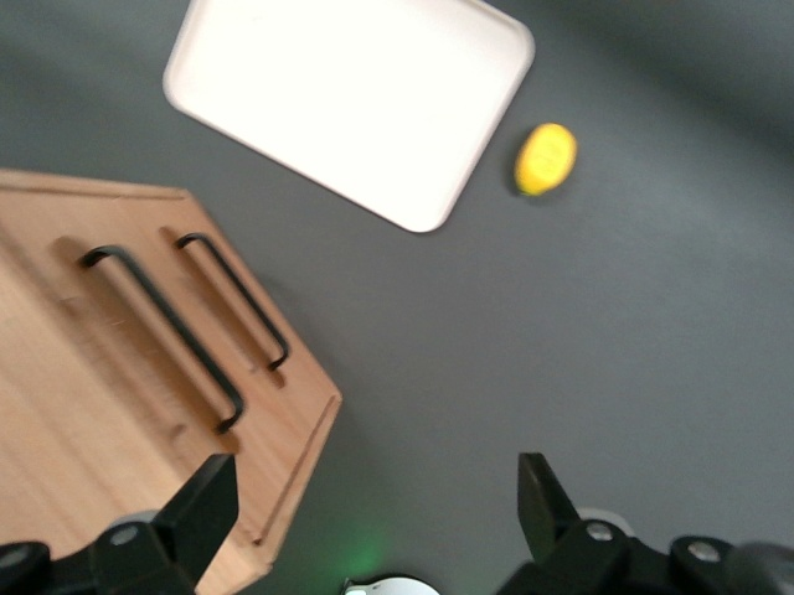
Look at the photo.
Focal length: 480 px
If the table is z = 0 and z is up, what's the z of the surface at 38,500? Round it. 34cm.
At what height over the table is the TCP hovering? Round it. 47cm.
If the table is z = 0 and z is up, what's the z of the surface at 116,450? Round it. 34cm.
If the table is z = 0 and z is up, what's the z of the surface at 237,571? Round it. 34cm.
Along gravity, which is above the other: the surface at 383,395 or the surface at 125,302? The surface at 125,302.
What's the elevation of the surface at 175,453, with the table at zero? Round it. 33cm.
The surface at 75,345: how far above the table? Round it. 33cm.
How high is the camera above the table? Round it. 61cm.
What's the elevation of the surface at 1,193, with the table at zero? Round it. 30cm.
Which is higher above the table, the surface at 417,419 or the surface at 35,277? The surface at 35,277.
